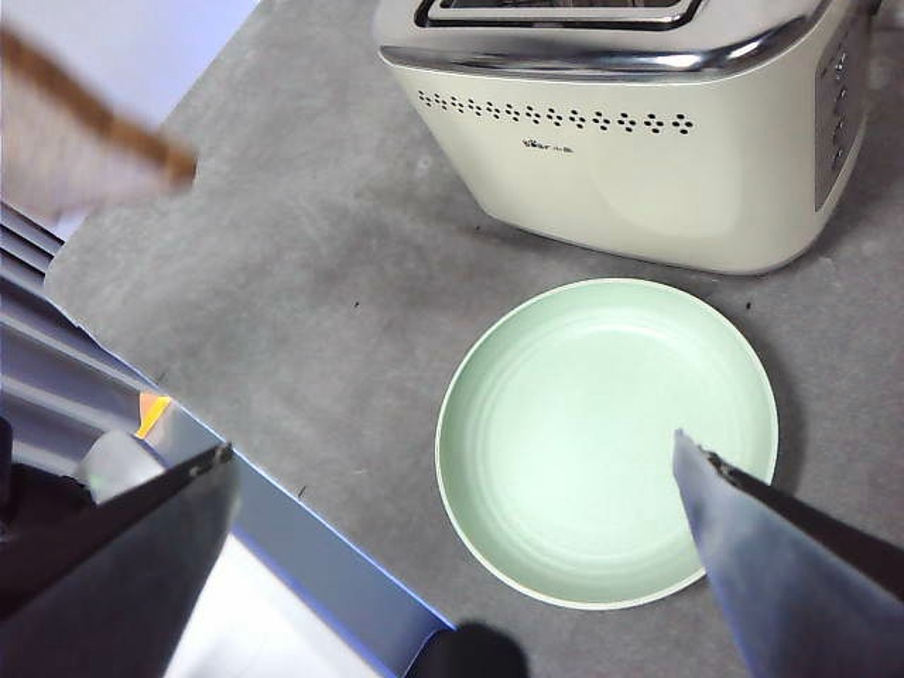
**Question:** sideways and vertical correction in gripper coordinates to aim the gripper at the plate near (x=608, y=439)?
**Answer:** 8.8 cm to the right, 12.5 cm down

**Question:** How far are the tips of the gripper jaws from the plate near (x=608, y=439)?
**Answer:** 26.9 cm

